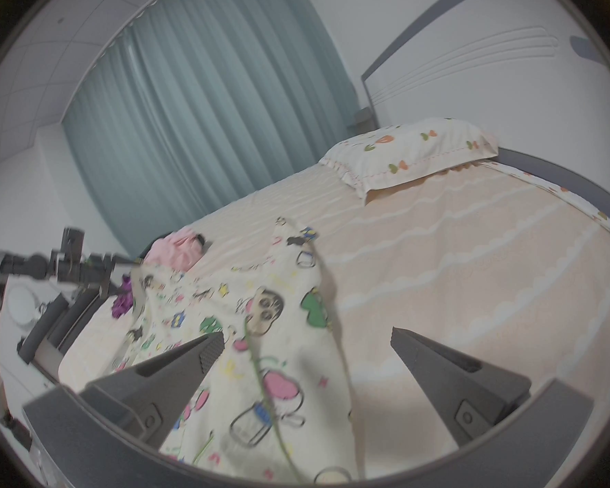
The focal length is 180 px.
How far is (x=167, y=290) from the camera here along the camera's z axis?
1.197 ft

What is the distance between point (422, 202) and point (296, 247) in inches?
9.28

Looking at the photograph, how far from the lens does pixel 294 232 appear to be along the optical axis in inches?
11.30

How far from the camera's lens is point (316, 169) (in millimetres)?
917

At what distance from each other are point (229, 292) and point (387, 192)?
36.2 cm

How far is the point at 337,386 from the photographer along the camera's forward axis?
0.107 meters

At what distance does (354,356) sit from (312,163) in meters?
1.509

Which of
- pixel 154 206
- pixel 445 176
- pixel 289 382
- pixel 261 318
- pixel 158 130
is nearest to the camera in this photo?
pixel 289 382

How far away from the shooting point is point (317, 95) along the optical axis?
1.168 metres

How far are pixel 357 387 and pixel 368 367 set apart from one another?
0.056 feet

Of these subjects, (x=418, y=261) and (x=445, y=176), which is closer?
(x=418, y=261)

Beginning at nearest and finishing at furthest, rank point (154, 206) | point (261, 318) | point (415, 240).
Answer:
point (261, 318), point (415, 240), point (154, 206)

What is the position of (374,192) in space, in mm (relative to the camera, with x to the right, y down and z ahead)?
(146, -108, 349)

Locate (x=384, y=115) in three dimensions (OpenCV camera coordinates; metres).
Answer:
(0.456, -0.735, 0.826)

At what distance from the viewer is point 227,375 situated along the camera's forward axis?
0.110 m

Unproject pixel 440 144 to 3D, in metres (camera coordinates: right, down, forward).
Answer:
(0.314, -0.230, 0.317)

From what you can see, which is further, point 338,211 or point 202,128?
point 202,128

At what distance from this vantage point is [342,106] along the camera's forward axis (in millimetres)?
1222

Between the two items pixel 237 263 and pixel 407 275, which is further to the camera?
pixel 237 263

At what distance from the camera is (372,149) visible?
1.207 ft

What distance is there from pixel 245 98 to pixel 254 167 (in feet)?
1.905

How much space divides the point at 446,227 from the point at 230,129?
5.268 ft

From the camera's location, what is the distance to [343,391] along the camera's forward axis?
0.104 metres
